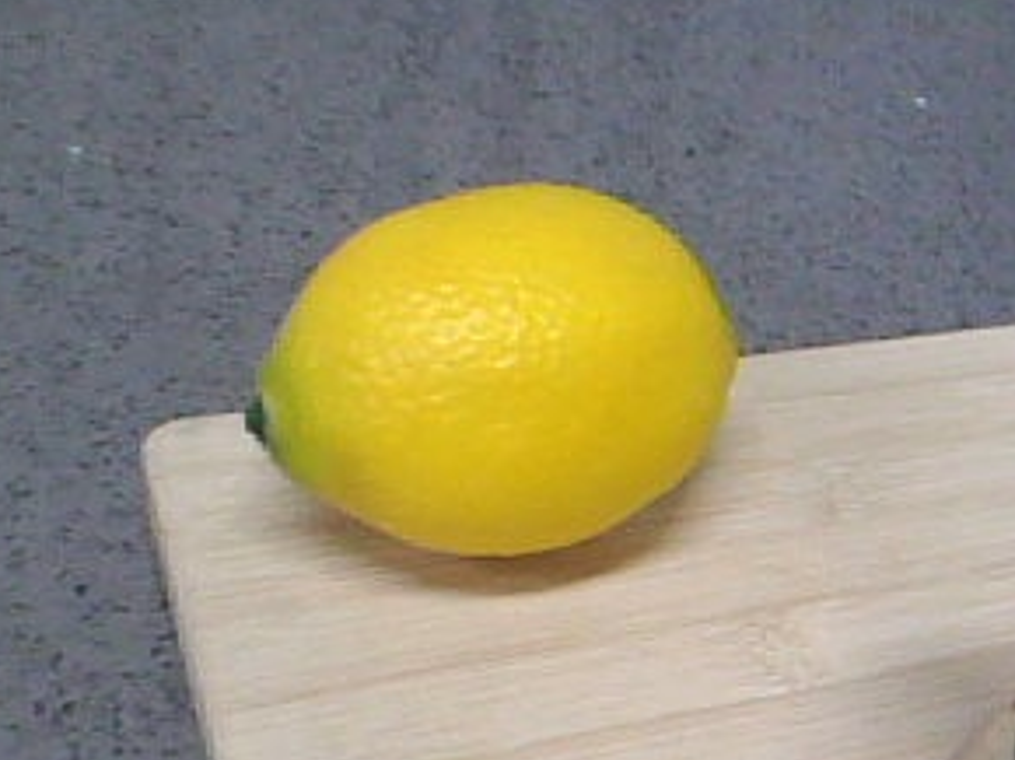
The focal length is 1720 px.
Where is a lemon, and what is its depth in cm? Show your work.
Location: (502, 365)
Edge pixels: (317, 272), (695, 461)
Size in pixels = √((695 - 317)² + (461 - 272)²) = 423 px
True size ≈ 7.4 cm
Distance = focal length × true size / size in pixels = 1720 × 7.4 / 423 = 30.1 cm
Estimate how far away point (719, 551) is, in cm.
34.3
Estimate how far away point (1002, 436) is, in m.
0.386
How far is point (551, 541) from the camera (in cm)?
31.3
